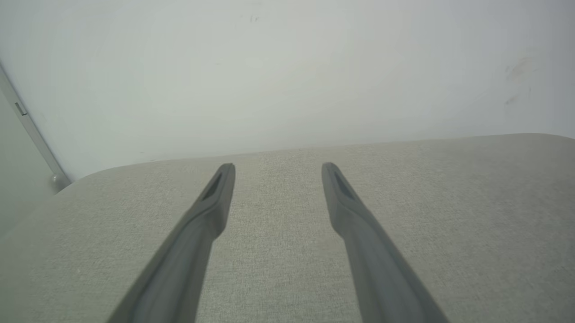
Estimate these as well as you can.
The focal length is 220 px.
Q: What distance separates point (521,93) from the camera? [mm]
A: It's 630 millimeters away.
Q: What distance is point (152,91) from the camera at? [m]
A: Roughly 0.576 meters.
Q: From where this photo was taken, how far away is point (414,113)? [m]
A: The depth is 0.643 meters.
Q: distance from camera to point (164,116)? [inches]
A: About 24.0 inches.
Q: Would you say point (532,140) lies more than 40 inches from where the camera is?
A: no
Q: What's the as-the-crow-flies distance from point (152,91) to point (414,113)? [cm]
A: roughly 73.4 centimeters
